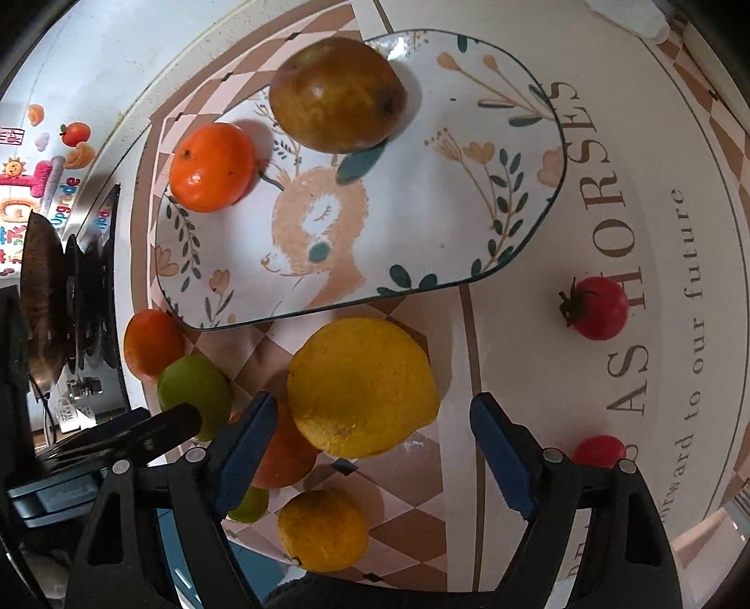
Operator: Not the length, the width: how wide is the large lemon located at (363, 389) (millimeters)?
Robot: 57 mm
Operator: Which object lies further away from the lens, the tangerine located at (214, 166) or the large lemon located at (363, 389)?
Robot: the tangerine
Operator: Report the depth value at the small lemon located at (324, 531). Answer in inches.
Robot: 4.9 in
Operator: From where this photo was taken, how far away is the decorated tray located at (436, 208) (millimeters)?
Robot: 129 mm
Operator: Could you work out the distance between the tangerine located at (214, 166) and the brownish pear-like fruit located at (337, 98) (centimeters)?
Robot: 8.5 cm
